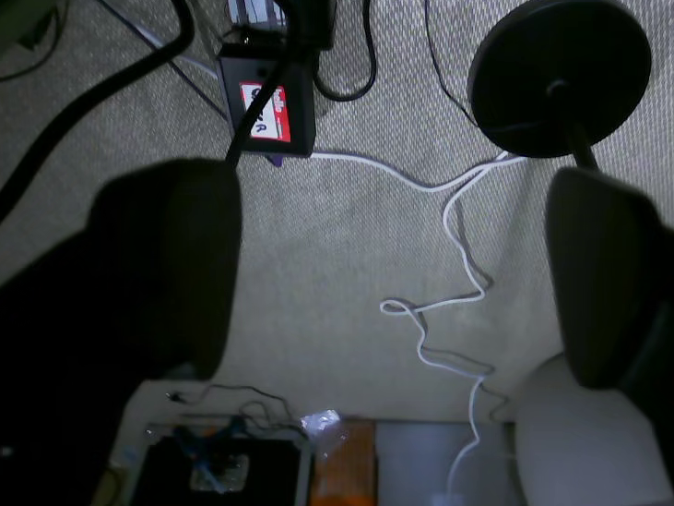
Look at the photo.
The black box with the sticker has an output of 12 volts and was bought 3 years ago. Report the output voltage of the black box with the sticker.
The black box has an output of 12 volts.
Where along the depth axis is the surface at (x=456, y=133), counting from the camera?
689 mm
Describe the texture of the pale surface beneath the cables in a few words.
A coarse, woven fabric-like texture
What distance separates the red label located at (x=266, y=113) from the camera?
582 mm
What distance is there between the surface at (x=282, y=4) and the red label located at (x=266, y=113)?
120 mm
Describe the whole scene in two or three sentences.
Two dark gripper fingers reach in from the left and right over a greyish woven surface. Black and white cables run across the surface, with a black box bearing a red and white sticker and a round black disc near the top. Along the bottom edge are a dark tray-like object, an orange-brown strip and a pale rounded shape.
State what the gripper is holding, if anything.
The gripper isn't holding anything, as the space between its fingers is open.
